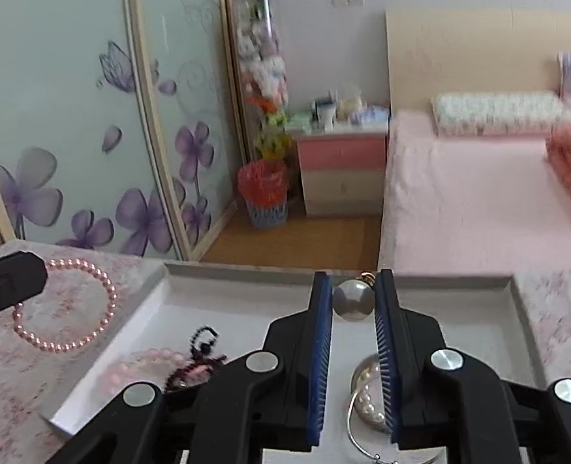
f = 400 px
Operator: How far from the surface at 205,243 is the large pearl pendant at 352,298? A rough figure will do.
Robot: 1.9 m
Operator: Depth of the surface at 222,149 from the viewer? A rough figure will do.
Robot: 2.2 m
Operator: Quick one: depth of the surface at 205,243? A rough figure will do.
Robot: 2.0 m
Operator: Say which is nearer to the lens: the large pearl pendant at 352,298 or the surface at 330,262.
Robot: The large pearl pendant at 352,298
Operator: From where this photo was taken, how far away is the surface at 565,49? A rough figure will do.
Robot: 1.6 m
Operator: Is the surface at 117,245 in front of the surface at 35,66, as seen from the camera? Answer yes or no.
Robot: No
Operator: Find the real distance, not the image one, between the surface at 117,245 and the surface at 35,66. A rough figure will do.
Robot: 0.7 m
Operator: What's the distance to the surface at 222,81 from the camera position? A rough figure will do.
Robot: 2.1 m
